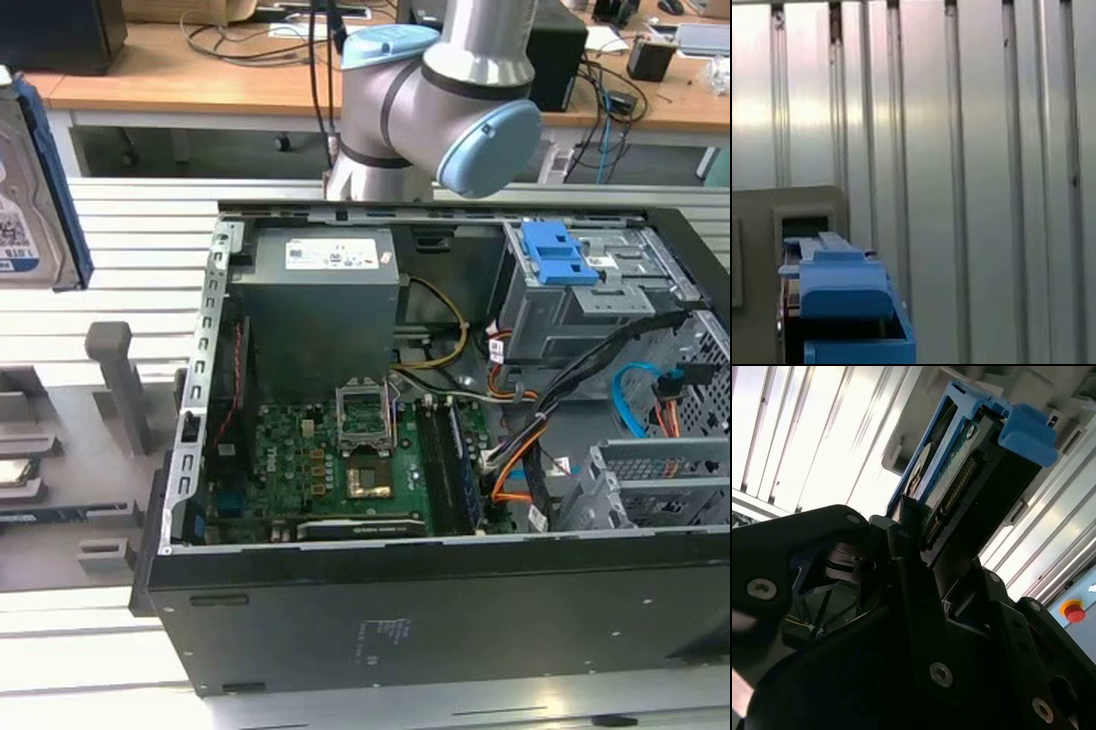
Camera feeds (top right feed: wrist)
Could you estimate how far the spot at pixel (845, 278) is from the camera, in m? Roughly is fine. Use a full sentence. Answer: The spot at pixel (845, 278) lies at roughly 0.12 m from the camera.
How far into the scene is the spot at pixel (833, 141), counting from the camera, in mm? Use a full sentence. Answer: The spot at pixel (833, 141) sits 426 mm from the camera.
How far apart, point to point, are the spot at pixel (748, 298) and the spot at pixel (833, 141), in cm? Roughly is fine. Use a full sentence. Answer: Measured in 3D, the distance from the spot at pixel (748, 298) to the spot at pixel (833, 141) is 12 cm.
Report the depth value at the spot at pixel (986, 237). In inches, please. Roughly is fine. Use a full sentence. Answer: From the lens, the spot at pixel (986, 237) is about 17 in away.
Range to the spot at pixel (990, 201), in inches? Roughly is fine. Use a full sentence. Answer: The camera is separated from the spot at pixel (990, 201) by 18 in.
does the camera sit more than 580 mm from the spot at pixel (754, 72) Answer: No.
